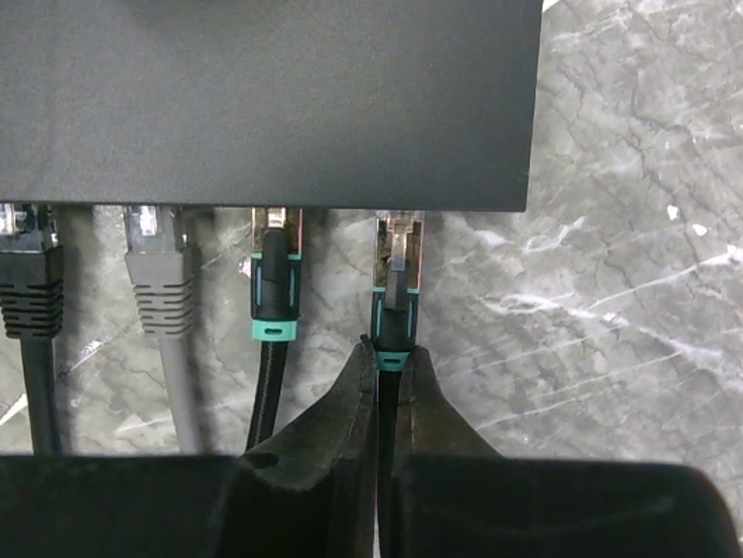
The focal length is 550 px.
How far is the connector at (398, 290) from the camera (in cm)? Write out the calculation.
True size ≈ 1.1 cm
Edges: (373, 289), (419, 292)
Apparent size = √((419 - 373)² + (292 - 289)²) = 46 px
Distance = focal length × true size / apparent size = 550 × 1.1 / 46 = 13.2 cm
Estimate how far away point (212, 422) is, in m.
0.156
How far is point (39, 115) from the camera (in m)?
0.110
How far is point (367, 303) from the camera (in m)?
0.154
